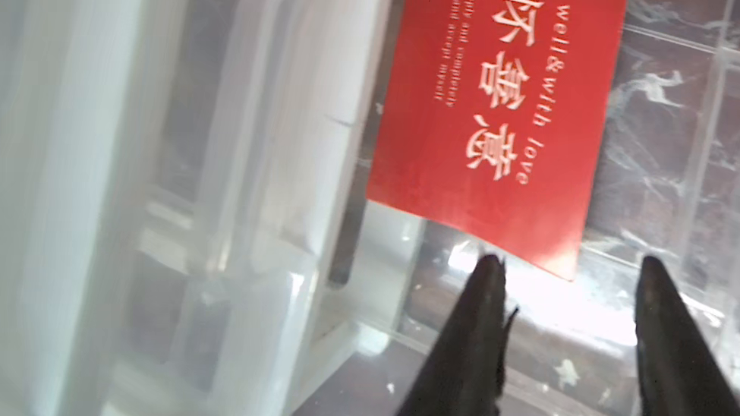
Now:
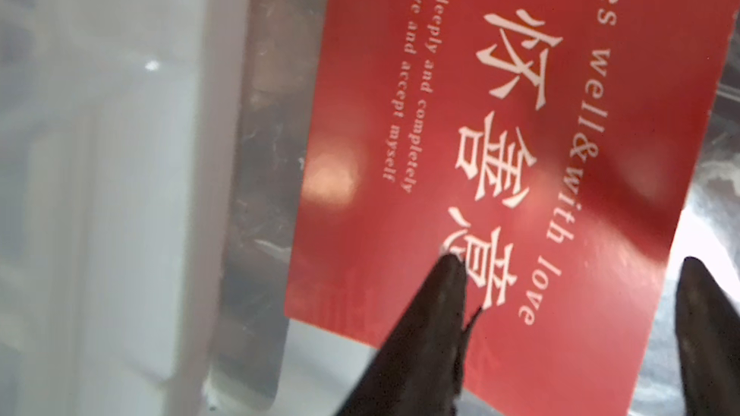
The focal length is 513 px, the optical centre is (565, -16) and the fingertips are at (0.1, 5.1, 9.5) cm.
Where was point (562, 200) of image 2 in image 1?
[542, 98]
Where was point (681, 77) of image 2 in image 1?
[605, 16]
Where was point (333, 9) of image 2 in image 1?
out of view
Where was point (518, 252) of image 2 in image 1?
[517, 138]
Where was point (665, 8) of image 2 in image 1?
out of view
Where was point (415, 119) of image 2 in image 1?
[456, 59]
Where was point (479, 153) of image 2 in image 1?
[494, 78]
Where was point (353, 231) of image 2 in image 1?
[413, 137]
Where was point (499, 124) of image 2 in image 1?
[506, 58]
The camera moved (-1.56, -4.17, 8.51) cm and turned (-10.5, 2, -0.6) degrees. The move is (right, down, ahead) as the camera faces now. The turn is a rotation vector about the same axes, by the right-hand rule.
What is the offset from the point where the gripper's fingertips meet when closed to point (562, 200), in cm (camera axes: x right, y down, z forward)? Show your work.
Same point in image 1: (542, 98)
Lens distortion: small
Without the rotation = (542, 98) rotated by (10.5, -2, 0.6) degrees = (524, 2)
Shift in y = 2 - 200 = -198 px
Pixels from centre = 2 - (-16) = 18 px
Depth = (focal length × move down - pixels from centre × move ahead) / shift = (513 × (-4.17) - 18 × 8.51) / (-198) = (-2139.21 - 153.18) / (-198) = -2292.39 / (-198) = 11.6 cm
Right of the camera ≈ -0.1 cm
Down from the camera ≈ 4.5 cm
Offset = (right, down, depth) - fingertips = (-0.1, 4.5, 11.6) - (0.1, 5.1, 9.5) = (-0.2, -0.6, 2.1) cm
Between the fingers? no
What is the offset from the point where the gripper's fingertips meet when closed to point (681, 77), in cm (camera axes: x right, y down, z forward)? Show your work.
Same point in image 1: (605, 16)
Lens distortion: small
Without the rotation = (605, 16) rotated by (10.5, -2, 0.6) degrees = (587, -78)
Shift in y = -78 - 77 = -155 px
Pixels from centre = -78 - (-16) = -62 px
Depth = (focal length × move down - pixels from centre × move ahead) / shift = (513 × (-4.17) - (-62) × 8.51) / (-155) = (-2139.21 - (-527.62)) / (-155) = -1611.59 / (-155) = 10.4 cm
Right of the camera ≈ 2.4 cm
Down from the camera ≈ 1.7 cm
Offset = (right, down, depth) - fingertips = (2.4, 1.7, 10.4) - (0.1, 5.1, 9.5) = (2.3, -3.4, 0.9) cm
Between the fingers? no
